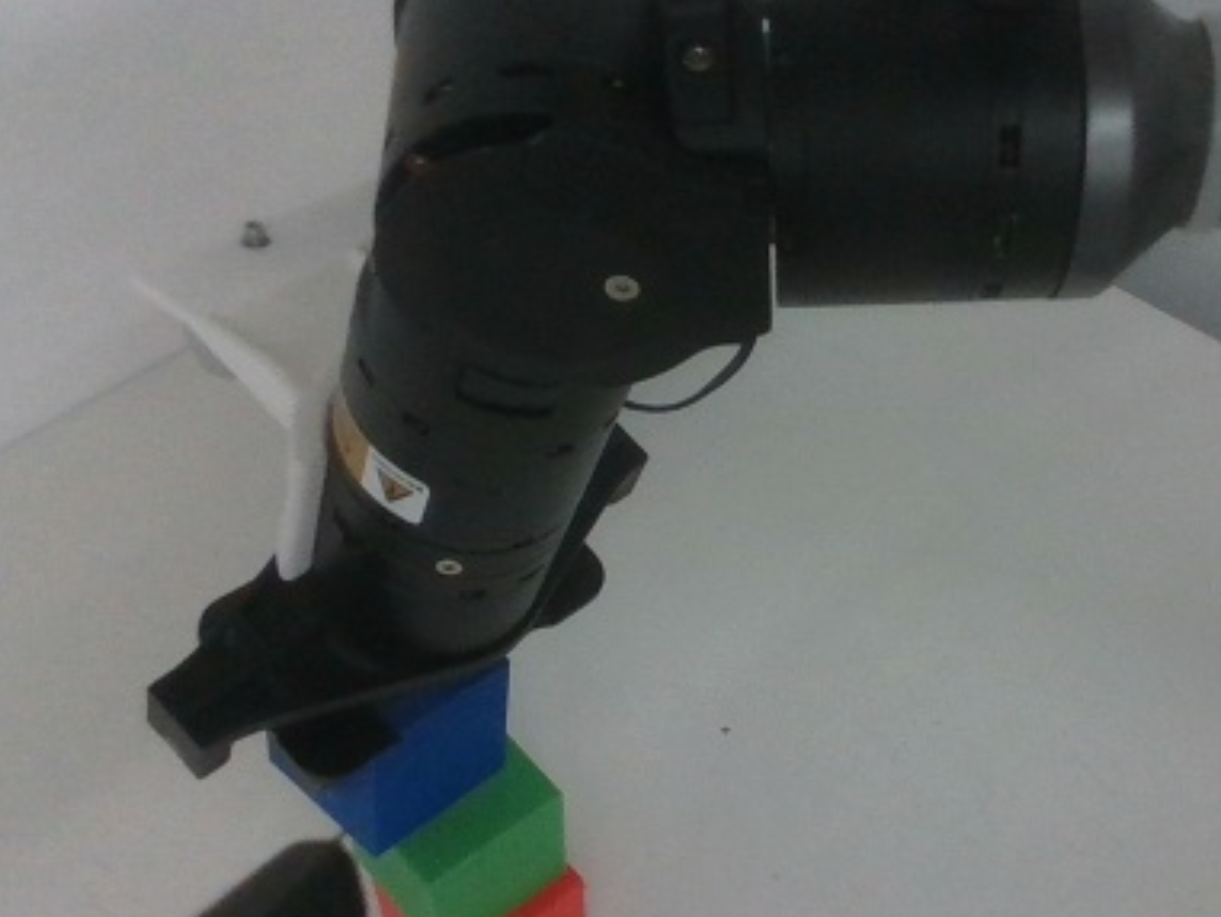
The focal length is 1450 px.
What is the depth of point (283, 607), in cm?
34.2
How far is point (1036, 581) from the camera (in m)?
0.649
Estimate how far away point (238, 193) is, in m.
0.698
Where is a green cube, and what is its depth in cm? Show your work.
Position in the image: (466, 870)
Edge pixels: (405, 912), (555, 792)
Size in pixels = √((555 - 405)² + (912 - 792)²) = 192 px
Physical size ≈ 5.9 cm
Distance = focal length · physical size / size in pixels = 1450 · 5.9 / 192 = 44.6 cm
